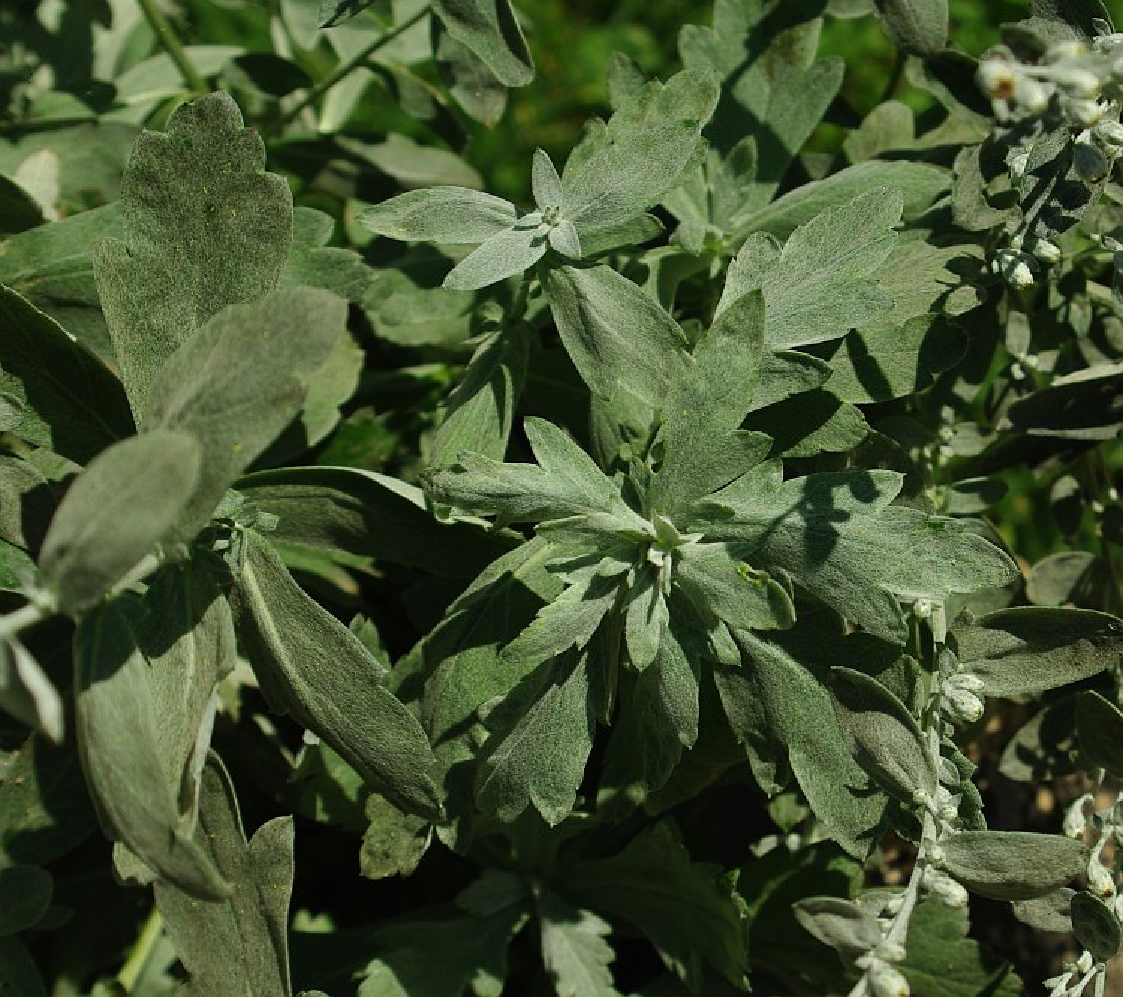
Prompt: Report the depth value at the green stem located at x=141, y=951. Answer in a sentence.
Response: From where the picture was taken, the green stem located at x=141, y=951 is about 44.9 cm away.

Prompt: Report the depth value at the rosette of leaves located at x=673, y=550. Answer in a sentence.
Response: From where the picture was taken, the rosette of leaves located at x=673, y=550 is about 35.5 cm away.

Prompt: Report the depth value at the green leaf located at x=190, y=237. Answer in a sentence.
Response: From where the picture was taken, the green leaf located at x=190, y=237 is about 36.0 cm away.

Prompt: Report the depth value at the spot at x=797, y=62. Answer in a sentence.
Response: From where the picture was taken, the spot at x=797, y=62 is about 42.7 cm away.

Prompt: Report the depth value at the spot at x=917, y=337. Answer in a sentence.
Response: From where the picture was taken, the spot at x=917, y=337 is about 37.2 cm away.

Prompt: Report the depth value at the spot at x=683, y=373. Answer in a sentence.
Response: From where the picture was taken, the spot at x=683, y=373 is about 35.2 cm away.

